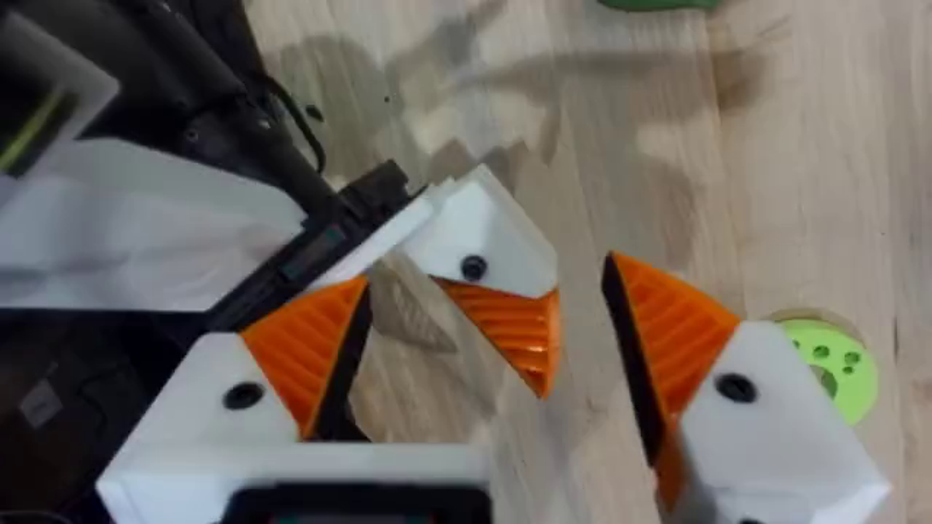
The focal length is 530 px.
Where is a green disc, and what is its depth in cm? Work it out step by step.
Location: (829, 366)
Edge pixels: (807, 318), (872, 406)
Apparent size = √((872 − 807)² + (406 − 318)²) = 109 px
Physical size ≈ 7.3 cm
Depth = focal length × physical size ÷ apparent size = 530 × 7.3 ÷ 109 = 35.5 cm
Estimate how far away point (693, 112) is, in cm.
33.9
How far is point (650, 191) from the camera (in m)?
0.36
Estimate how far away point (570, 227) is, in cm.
37.4
